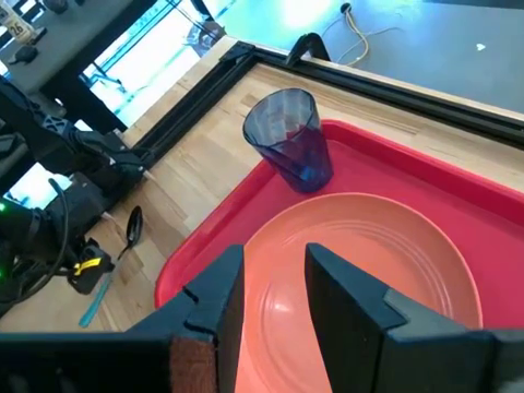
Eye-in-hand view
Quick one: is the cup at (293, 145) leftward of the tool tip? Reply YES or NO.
NO

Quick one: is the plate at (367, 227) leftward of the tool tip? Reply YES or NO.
NO

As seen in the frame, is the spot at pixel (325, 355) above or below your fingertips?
below

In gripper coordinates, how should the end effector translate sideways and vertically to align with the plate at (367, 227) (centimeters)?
right by 12.7, then down by 11.6

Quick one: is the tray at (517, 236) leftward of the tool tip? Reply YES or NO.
NO

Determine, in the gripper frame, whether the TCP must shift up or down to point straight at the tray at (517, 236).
down

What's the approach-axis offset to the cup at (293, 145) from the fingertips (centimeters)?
28.6

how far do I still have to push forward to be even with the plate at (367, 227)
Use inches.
10.5

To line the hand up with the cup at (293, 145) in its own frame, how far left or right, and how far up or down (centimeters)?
right by 4.2, then down by 2.8

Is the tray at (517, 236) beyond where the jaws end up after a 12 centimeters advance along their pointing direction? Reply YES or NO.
YES

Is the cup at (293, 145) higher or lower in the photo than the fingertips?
higher

